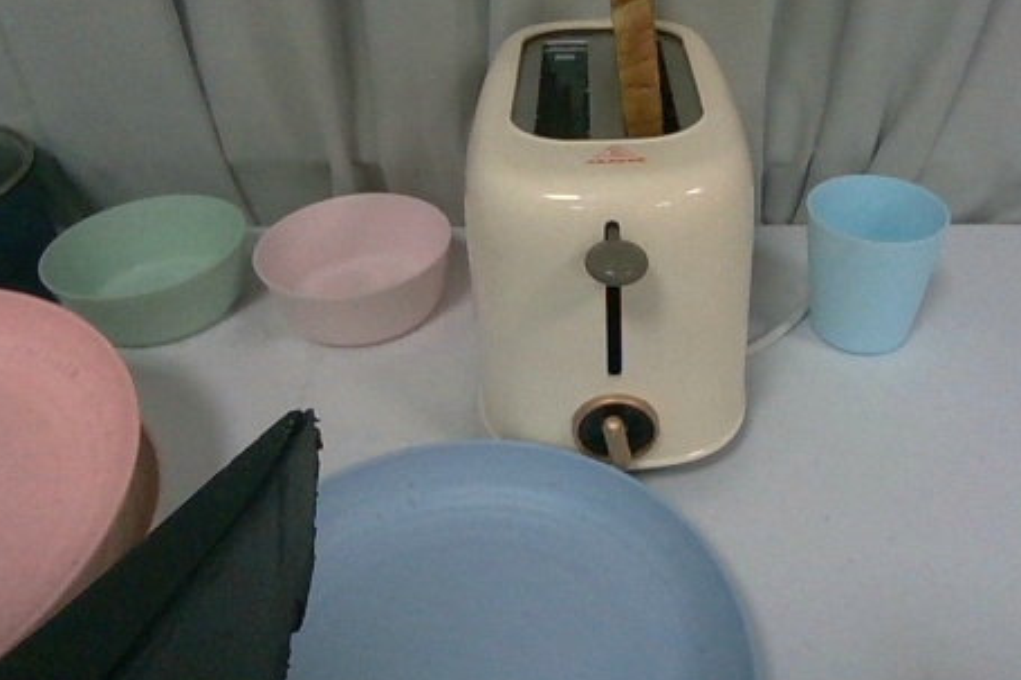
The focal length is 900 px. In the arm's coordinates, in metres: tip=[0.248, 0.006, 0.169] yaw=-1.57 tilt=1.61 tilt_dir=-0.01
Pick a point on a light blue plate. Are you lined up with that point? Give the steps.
Light blue plate: pixel (508, 598)
Where the gripper would land if lowered straight down: below the picture
Offset right in the picture ≈ -0.043 m
Offset up in the picture ≈ 0.175 m
Picture right, in the arm's axes = (cos(yaw), sin(yaw)) = (cos(-1.57), sin(-1.57)) = (0.001, -1.000)
Picture up, in the arm's axes = (-sin(yaw), cos(yaw)) = (1.000, 0.001)
Move = offset right · picture right + offset up · picture up = -0.043 · (0.001, -1.000) + 0.175 · (1.000, 0.001) = (0.175, 0.043) m
New position = tip + move = (0.248, 0.006) + (0.175, 0.043) = (0.423, 0.049) m
Distance to move = √(0.175² + 0.043²) = 0.180 m
Lined up (within 0.02 m)? 0.180 ≥ 0.02, so no
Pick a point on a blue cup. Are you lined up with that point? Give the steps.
Blue cup: pixel (874, 259)
Where the gripper would land if lowered straight down: below the picture
Offset right in the picture ≈ 0.144 m
Offset up in the picture ≈ 0.327 m
Picture right, in the arm's axes = (cos(yaw), sin(yaw)) = (cos(-1.57), sin(-1.57)) = (0.001, -1.000)
Picture up, in the arm's axes = (-sin(yaw), cos(yaw)) = (1.000, 0.001)
Move = offset right · picture right + offset up · picture up = 0.144 · (0.001, -1.000) + 0.327 · (1.000, 0.001) = (0.327, -0.144) m
New position = tip + move = (0.248, 0.006) + (0.327, -0.144) = (0.575, -0.138) m
Distance to move = √(0.327² + (-0.144)²) = 0.357 m
Lined up (within 0.02 m)? 0.357 ≥ 0.02, so no
